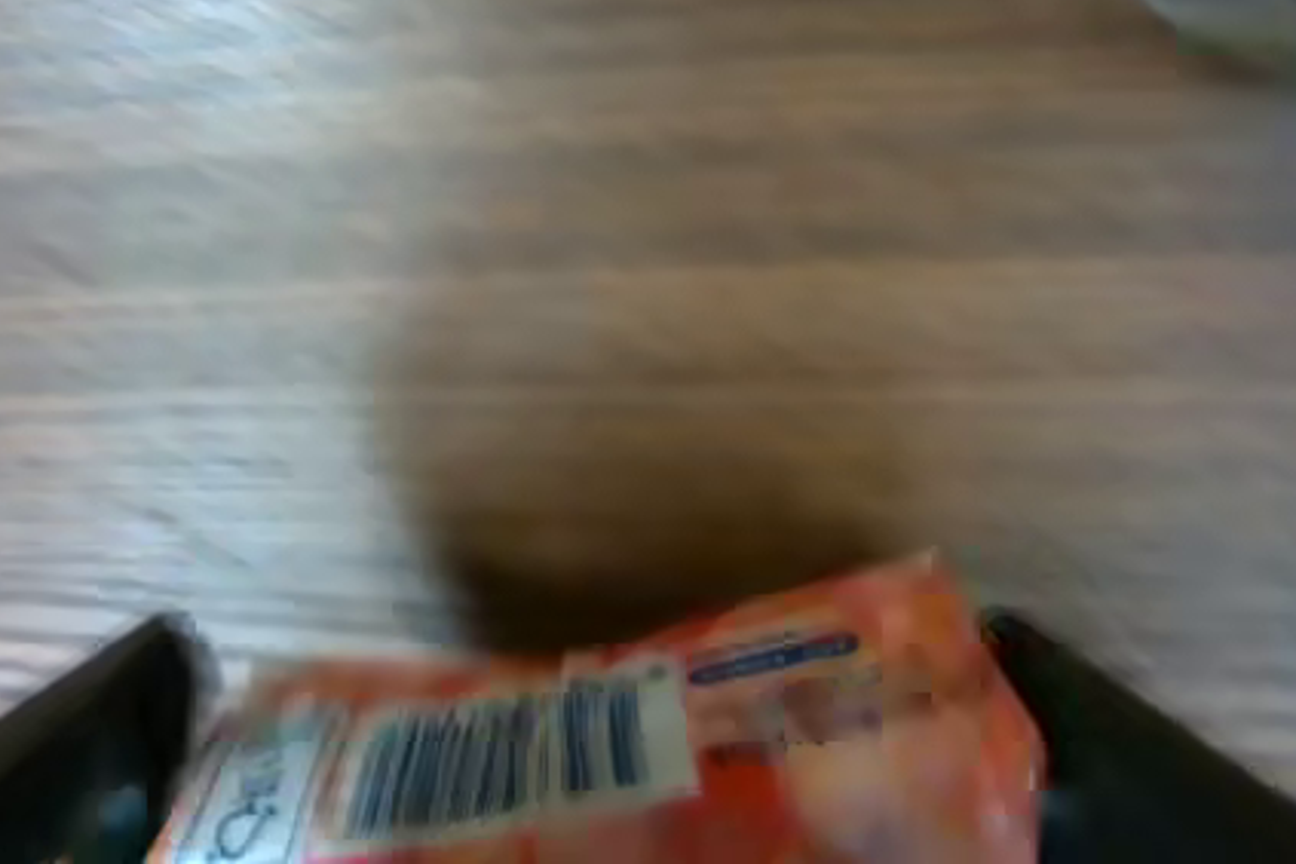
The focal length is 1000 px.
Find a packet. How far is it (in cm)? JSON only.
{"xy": [804, 730], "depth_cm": 7.4}
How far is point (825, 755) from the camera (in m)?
0.071
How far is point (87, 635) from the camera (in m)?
0.131
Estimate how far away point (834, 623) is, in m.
0.083
